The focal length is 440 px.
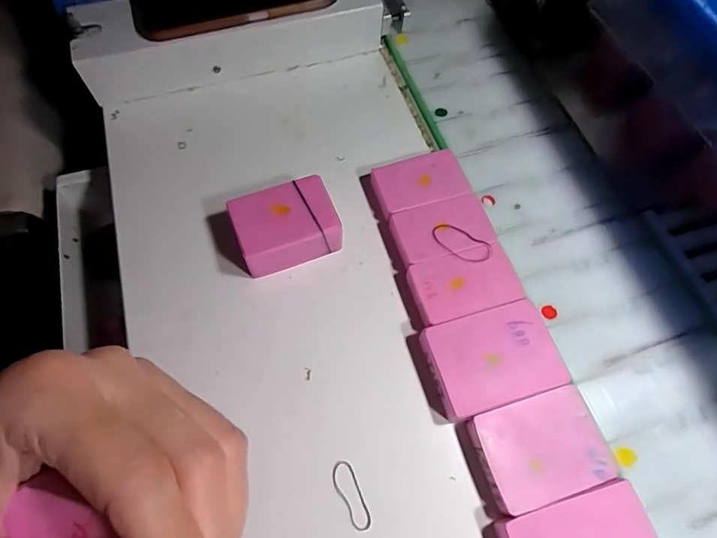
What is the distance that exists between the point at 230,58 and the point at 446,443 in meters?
0.35

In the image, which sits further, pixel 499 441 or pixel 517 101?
pixel 517 101

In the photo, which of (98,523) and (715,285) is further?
(715,285)

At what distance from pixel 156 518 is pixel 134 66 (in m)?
0.36

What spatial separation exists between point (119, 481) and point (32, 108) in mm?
557

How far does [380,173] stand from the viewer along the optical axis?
1.096 ft

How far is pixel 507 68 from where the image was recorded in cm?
40.5

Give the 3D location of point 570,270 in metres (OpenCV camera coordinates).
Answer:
(0.153, 0.001, 0.315)

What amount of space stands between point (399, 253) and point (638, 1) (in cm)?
23.0

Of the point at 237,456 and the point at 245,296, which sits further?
the point at 245,296

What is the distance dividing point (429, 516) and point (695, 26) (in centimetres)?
33.8

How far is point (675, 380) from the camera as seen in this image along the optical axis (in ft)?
0.93

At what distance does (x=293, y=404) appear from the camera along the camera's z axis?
277 millimetres

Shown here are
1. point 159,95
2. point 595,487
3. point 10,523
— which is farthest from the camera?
point 159,95

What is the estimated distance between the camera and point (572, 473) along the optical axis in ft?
0.81

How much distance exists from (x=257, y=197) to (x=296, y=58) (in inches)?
6.71

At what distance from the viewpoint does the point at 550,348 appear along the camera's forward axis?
277 millimetres

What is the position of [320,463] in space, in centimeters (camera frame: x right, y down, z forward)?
(-2.2, 11.6, 26.2)

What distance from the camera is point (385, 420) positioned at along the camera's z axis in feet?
0.89

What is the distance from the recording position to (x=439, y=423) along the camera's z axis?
0.27m

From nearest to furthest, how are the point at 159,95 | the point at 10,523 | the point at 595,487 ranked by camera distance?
the point at 10,523 < the point at 595,487 < the point at 159,95

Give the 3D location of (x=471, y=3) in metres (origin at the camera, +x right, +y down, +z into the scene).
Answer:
(0.115, -0.268, 0.444)

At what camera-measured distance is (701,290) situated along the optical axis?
320 mm
